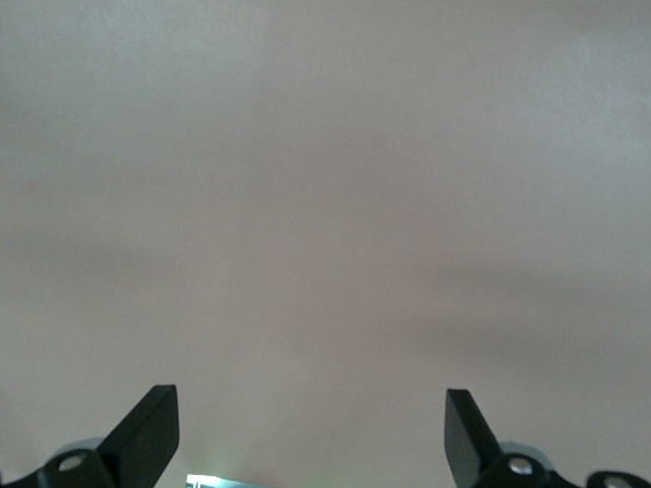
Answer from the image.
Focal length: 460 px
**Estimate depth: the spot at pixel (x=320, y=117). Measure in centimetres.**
roughly 54.1 centimetres

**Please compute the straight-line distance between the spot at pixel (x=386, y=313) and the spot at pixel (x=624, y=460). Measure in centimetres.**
roughly 40.8 centimetres

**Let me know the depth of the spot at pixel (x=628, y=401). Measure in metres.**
roughly 0.606 metres

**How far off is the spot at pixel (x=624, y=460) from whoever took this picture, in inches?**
roughly 24.7 inches

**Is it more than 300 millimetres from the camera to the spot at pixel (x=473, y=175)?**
yes

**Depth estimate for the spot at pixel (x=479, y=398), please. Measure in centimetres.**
roughly 61.9 centimetres

